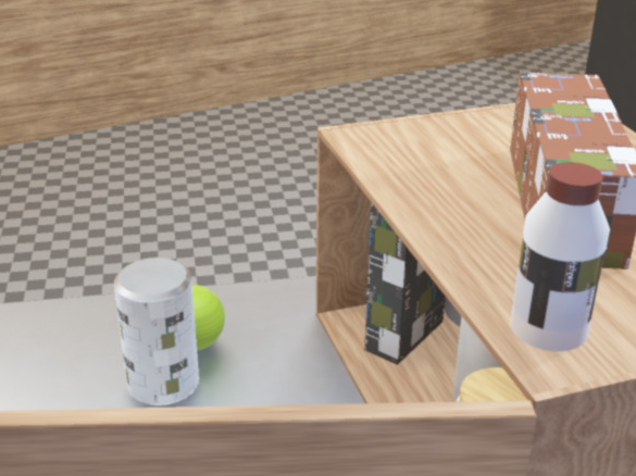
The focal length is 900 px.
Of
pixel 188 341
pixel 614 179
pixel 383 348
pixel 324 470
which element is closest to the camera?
pixel 324 470

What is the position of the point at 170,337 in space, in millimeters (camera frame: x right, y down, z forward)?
(-128, 86, 779)

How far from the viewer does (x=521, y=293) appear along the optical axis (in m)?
0.548

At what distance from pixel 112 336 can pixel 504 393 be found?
1.368ft

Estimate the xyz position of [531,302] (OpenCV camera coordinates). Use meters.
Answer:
(0.128, 0.039, 0.542)

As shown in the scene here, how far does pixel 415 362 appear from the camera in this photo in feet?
2.841

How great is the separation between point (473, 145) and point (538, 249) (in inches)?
11.62

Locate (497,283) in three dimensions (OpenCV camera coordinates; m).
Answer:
(0.122, 0.031, 0.614)

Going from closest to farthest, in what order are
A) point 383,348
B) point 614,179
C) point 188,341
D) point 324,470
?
point 324,470 → point 614,179 → point 188,341 → point 383,348

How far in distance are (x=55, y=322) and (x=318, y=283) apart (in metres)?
0.272

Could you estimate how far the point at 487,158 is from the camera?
2.563ft

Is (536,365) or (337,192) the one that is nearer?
(536,365)

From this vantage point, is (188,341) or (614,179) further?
(188,341)

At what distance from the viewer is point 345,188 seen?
867 millimetres

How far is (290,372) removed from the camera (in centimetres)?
86.1

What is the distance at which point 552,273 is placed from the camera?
0.523 m

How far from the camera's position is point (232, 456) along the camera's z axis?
50.7cm

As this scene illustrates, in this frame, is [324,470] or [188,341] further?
[188,341]

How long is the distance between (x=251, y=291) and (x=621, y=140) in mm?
460

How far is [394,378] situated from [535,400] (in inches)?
13.41

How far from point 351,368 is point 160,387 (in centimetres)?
18.1

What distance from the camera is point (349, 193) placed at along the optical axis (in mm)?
872

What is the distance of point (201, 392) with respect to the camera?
83.4 cm
